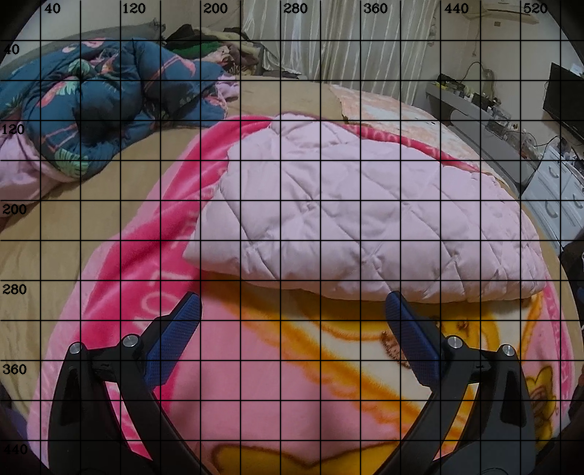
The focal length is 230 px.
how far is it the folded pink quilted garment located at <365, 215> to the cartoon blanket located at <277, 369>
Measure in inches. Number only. 6.4
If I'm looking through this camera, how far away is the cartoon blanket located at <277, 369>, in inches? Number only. 7.0
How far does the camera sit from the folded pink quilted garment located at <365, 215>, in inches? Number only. 7.8
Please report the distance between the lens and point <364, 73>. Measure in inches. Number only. 79.1
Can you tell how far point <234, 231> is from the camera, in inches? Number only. 7.4
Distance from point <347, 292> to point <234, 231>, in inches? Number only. 4.5
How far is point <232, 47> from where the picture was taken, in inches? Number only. 56.4
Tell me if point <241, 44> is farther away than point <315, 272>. Yes
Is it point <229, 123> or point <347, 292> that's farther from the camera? point <229, 123>
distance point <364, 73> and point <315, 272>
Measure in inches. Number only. 107.1
